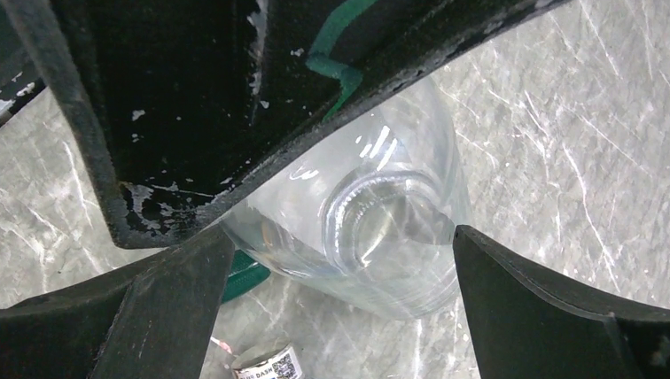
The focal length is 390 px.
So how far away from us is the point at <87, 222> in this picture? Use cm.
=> 23.9
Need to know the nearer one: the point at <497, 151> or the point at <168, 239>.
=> point at <168, 239>
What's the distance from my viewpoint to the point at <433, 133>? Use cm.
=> 19.4
